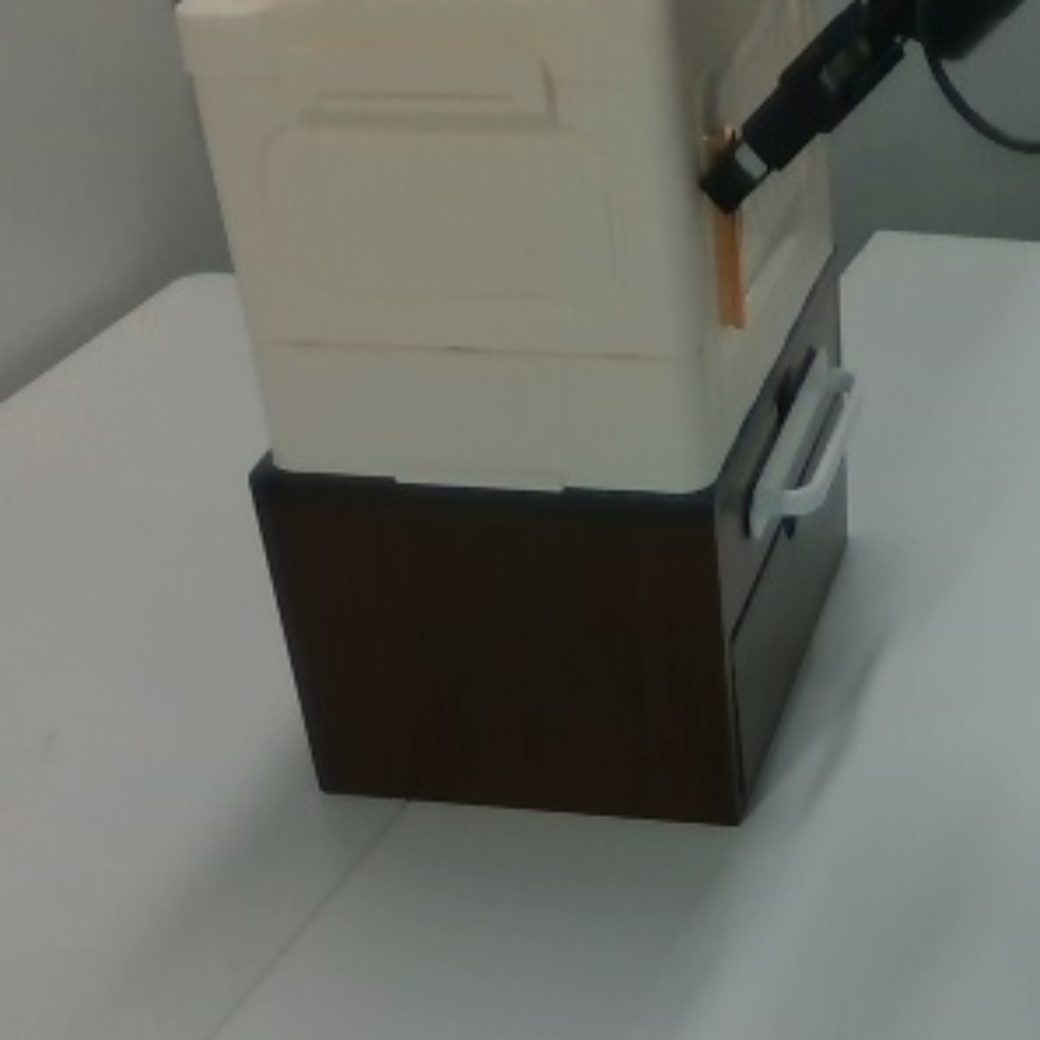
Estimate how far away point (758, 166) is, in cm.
100.9
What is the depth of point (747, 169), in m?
1.011
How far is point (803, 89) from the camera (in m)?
0.949
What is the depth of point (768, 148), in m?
0.985
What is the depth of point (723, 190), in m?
1.020
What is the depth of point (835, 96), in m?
0.945
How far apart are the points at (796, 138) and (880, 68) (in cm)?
5.4
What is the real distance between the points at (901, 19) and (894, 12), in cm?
0.4
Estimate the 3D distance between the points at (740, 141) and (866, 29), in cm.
8.8
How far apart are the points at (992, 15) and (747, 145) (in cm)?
12.8
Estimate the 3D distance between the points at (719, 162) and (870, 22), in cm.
10.6
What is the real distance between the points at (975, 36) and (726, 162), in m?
0.130
